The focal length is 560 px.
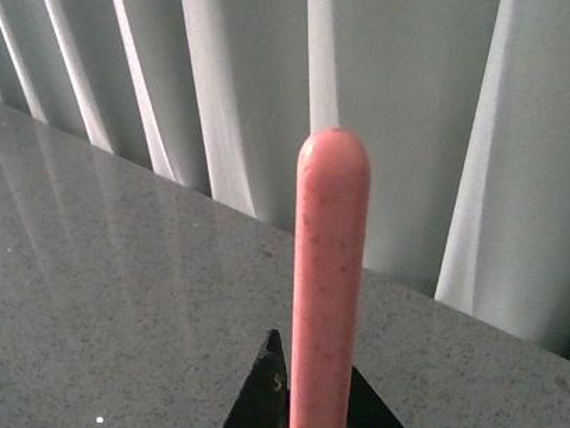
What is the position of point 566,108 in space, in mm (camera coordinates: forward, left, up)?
(356, -172, 65)

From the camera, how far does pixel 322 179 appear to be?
0.063 m

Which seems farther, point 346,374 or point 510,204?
point 510,204

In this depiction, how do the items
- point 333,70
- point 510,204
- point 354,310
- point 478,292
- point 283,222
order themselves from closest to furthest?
point 354,310 → point 510,204 → point 333,70 → point 478,292 → point 283,222

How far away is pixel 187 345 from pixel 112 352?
6.5 centimetres

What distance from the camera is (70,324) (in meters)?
0.493

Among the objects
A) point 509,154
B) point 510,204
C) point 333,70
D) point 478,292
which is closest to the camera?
point 509,154

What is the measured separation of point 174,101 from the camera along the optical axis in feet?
2.019

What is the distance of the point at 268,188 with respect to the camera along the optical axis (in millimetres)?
595

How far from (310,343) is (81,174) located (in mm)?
722

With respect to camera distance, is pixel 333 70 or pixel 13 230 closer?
pixel 333 70

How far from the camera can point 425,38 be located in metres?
0.410

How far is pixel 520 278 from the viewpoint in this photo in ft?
1.480

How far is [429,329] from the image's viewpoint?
1.637 ft

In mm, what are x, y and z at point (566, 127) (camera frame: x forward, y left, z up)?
(365, -176, 54)

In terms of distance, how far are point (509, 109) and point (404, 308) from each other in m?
0.226

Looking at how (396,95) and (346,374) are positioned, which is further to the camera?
(396,95)

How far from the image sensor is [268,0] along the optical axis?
462 millimetres

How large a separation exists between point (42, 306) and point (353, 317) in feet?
1.681

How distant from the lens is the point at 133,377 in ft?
1.444

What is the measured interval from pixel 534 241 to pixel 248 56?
0.281 m

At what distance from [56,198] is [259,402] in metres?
0.671

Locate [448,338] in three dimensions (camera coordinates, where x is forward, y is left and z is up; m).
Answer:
(0.490, -0.140, -0.107)
